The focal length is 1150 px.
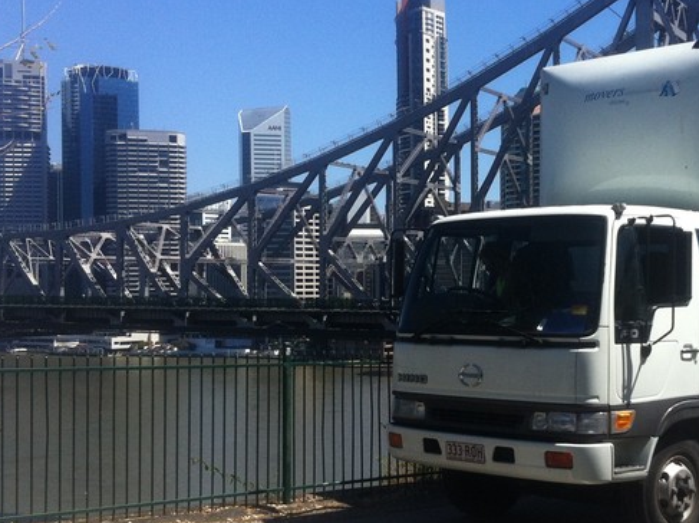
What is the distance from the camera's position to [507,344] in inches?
328

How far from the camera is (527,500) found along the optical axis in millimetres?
11176

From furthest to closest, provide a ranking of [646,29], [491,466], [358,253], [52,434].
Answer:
[358,253]
[646,29]
[52,434]
[491,466]

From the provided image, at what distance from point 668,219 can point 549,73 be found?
2587 millimetres

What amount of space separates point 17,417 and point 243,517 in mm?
2433

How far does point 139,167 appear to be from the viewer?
71636mm

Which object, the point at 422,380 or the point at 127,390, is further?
the point at 127,390

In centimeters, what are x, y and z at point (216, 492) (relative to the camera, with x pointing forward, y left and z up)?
(1093, 124, -216)

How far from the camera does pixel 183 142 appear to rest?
264 ft

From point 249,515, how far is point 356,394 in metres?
2.02

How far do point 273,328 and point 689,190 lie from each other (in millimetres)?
23295

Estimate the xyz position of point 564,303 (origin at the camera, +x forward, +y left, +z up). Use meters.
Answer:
(8.20, -1.55, -0.30)

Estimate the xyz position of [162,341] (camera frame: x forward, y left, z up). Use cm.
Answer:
(3136, 494, -214)

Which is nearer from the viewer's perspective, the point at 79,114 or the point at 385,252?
the point at 385,252

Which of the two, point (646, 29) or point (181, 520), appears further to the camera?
point (646, 29)

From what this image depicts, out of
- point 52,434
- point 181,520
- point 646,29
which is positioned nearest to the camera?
point 181,520

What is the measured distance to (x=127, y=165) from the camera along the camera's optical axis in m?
70.0

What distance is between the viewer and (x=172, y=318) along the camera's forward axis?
34.5 m

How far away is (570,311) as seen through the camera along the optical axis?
8.13 metres

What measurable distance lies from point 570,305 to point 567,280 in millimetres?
200

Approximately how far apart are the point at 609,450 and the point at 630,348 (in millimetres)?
752

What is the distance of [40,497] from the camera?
14207 mm

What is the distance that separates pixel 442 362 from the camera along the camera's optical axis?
8783 millimetres
